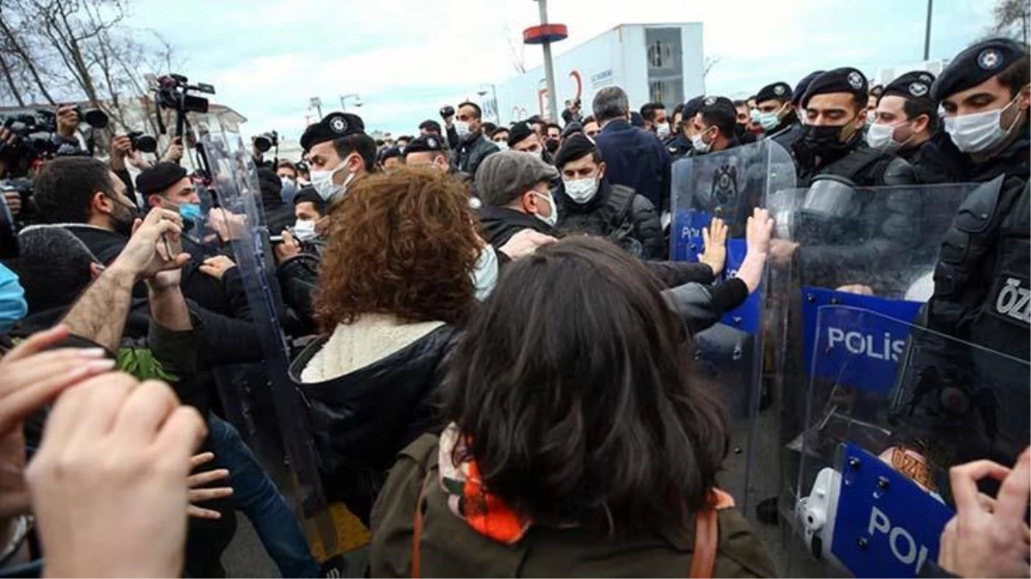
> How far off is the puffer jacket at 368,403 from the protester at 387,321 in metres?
0.16 m
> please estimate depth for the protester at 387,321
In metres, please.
1.34 m
